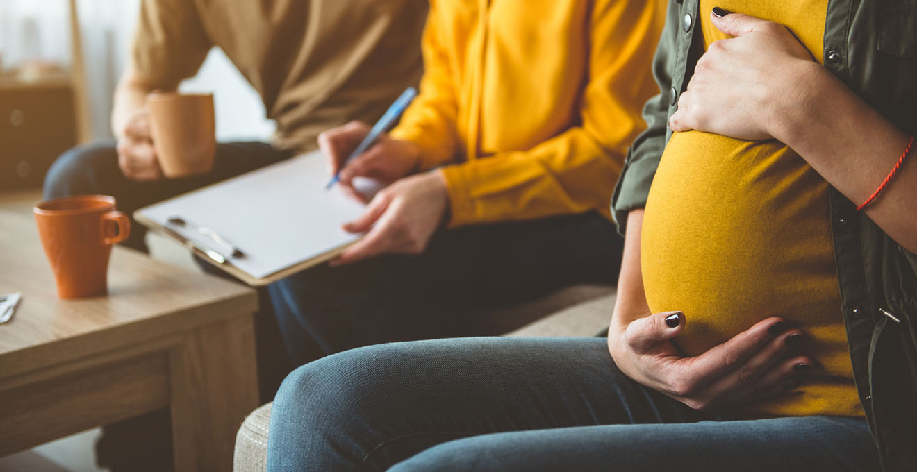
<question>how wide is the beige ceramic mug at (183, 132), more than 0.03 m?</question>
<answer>yes</answer>
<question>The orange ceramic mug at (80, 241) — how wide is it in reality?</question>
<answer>Close to 0.11 m.</answer>
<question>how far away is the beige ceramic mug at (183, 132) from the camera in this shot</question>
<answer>Estimated at 1.34 m.</answer>
